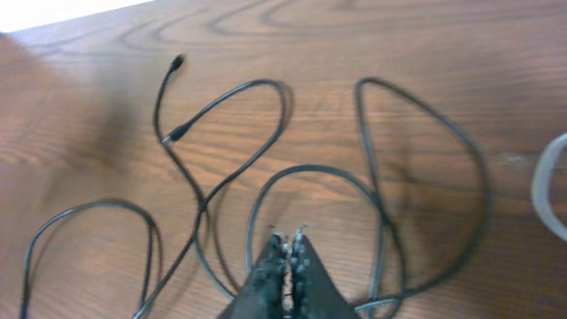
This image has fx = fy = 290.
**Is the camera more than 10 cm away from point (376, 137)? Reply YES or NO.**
YES

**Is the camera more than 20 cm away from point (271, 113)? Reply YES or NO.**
YES

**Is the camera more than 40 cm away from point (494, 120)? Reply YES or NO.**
NO

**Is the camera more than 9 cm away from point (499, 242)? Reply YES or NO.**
YES

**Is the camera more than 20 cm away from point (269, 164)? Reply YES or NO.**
YES

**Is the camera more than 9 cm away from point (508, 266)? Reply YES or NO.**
YES

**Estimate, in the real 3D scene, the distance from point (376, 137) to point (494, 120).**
9.0 cm

